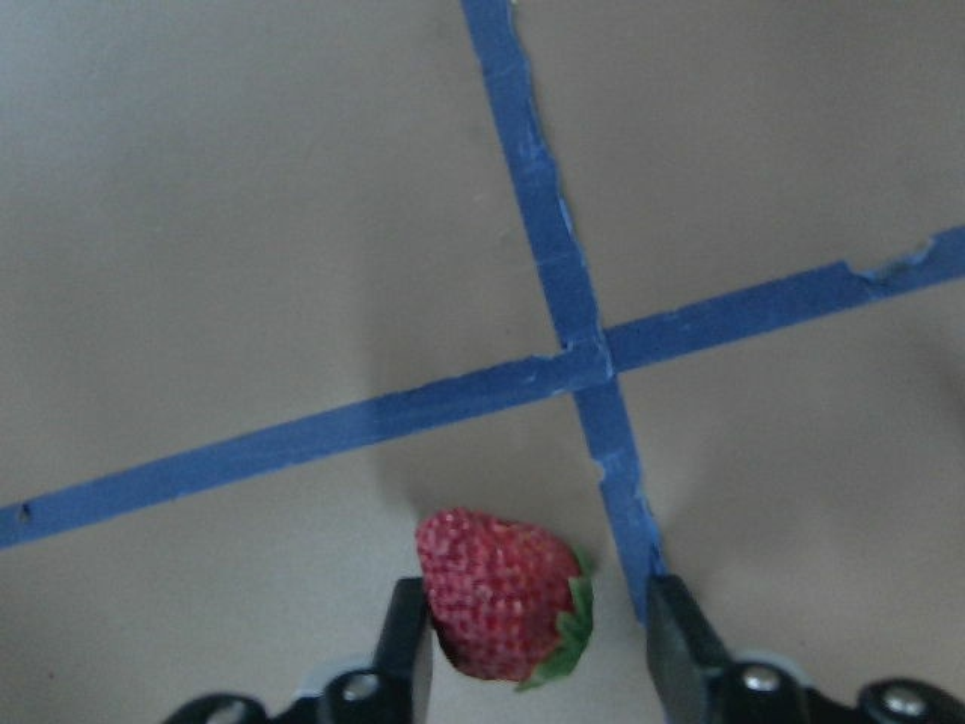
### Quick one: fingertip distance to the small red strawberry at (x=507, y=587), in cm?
About 3.1 cm.

